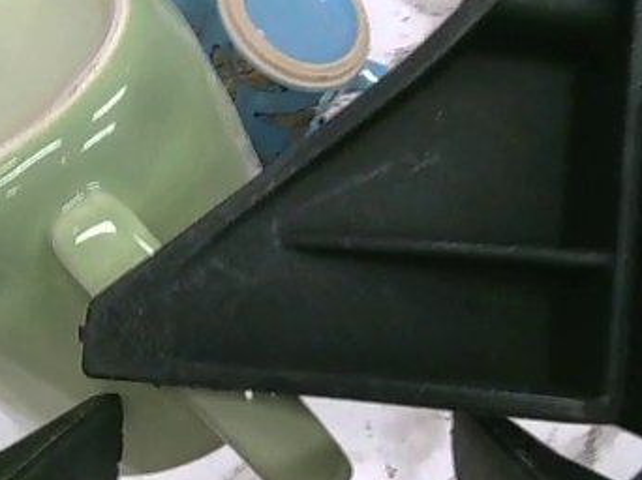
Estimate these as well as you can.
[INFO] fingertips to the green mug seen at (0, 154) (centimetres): 7.1
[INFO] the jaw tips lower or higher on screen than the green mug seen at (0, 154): lower
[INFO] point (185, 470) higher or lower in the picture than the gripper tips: lower
